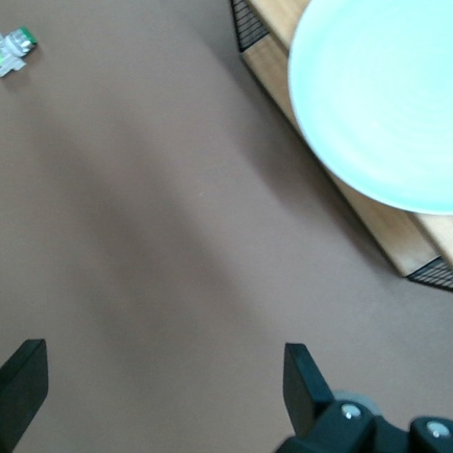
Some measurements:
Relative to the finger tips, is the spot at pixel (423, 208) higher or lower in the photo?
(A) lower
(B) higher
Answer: (B)
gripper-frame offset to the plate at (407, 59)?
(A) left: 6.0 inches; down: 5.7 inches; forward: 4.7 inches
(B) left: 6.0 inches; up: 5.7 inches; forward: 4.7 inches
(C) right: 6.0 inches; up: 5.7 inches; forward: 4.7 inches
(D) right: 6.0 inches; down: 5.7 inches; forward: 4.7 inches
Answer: (C)
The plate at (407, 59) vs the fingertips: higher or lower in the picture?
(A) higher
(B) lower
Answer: (A)
